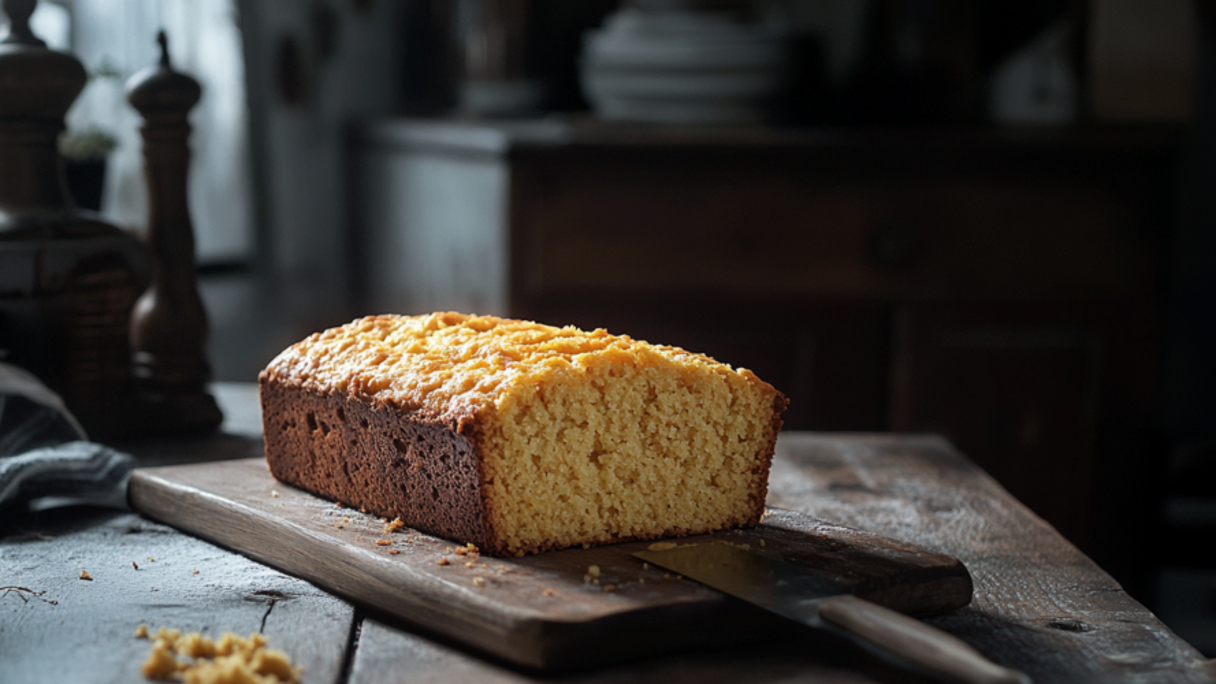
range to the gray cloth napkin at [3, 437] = 79.2 centimeters
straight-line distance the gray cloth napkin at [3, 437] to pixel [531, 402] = 26.1 centimeters
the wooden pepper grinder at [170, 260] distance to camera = 88.4 centimeters
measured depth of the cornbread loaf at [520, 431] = 65.7 centimeters
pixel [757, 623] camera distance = 60.8 centimeters
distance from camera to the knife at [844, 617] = 58.6 centimeters
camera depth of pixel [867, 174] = 120.2 centimeters
